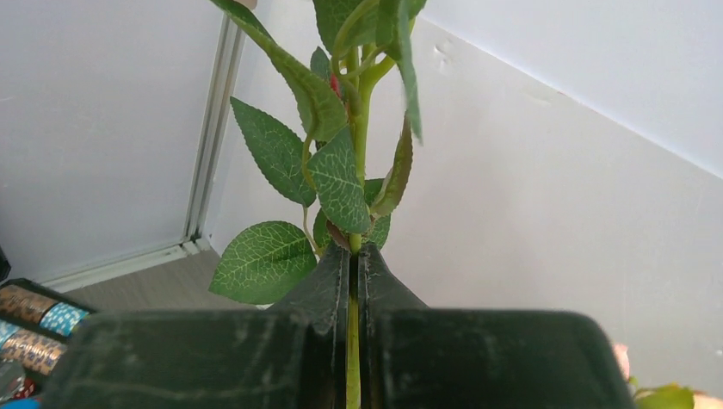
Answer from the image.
Q: How much distance lies between the point at (219,138) and the point at (152,88), point to point?
A: 15.4cm
B: 32.2cm
A: A
Q: Along the viewing direction, how far away is the point at (222,31)?
A: 62.3cm
B: 122.1cm
A: A
Q: Identify the one closer to the camera: the point at (219,138) or the point at (460,153).
A: the point at (219,138)
B: the point at (460,153)
A: B
Q: Distance from the point at (448,232) to the point at (222,31)?
A: 10.7cm
B: 49.7cm
C: 23.1cm
D: 107.1cm
A: B
Q: Between the point at (448,232) and the point at (152,88), how much farther out is the latter?
A: 12.3cm
B: 20.6cm
A: A
Q: Can you tell how far the point at (260,61) is from the camera?
A: 62.3cm
B: 102.6cm
C: 169.2cm
A: A
Q: What depth does the camera see the point at (267,296) at?
A: 13.0cm
B: 26.6cm
A: A
